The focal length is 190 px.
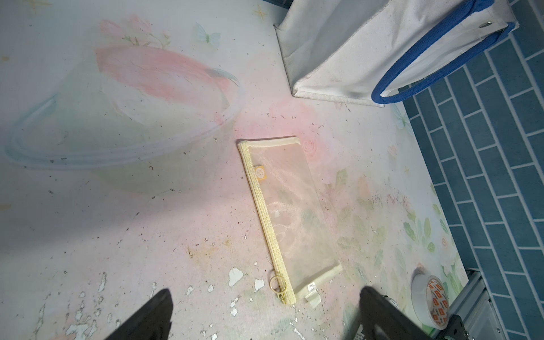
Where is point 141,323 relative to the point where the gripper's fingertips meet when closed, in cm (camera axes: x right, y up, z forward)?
(-4.7, 0.1, -2.4)

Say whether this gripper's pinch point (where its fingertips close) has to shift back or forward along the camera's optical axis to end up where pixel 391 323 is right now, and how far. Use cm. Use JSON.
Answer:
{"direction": "back", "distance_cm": 2.7}

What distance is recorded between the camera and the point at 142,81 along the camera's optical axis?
0.244m

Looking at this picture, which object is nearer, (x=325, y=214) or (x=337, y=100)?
(x=325, y=214)

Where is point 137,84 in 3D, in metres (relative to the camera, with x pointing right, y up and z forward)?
(-0.162, 0.116, 0.241)

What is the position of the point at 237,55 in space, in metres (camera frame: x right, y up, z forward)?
(-0.049, 0.203, 0.326)

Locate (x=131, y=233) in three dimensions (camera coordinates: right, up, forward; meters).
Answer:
(-0.144, -0.051, 0.204)

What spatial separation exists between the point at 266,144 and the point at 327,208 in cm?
15.2

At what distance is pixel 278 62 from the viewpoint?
0.367 metres

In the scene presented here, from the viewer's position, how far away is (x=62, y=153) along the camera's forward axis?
0.632 feet

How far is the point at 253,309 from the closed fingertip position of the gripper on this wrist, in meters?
0.180

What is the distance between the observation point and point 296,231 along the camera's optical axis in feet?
0.985

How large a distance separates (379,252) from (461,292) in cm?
33.9

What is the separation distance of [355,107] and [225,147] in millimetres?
352

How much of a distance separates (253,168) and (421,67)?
1.153 ft

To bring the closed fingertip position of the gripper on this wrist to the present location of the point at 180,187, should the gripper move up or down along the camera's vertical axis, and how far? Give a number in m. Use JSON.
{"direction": "up", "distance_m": 0.045}

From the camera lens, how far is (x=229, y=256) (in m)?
0.245

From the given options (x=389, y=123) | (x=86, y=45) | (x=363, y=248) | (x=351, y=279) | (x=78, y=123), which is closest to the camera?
(x=78, y=123)

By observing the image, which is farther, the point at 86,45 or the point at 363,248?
the point at 363,248

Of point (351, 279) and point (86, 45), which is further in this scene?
point (351, 279)

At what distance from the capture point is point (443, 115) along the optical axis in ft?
1.868

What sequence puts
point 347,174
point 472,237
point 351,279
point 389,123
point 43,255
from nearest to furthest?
point 43,255
point 351,279
point 347,174
point 389,123
point 472,237

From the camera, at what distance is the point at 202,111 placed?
0.894ft

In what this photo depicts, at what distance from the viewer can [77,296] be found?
0.575ft

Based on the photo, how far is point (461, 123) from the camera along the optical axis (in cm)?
54.1

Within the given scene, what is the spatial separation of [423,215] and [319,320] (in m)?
0.404

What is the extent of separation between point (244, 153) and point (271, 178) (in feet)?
0.180
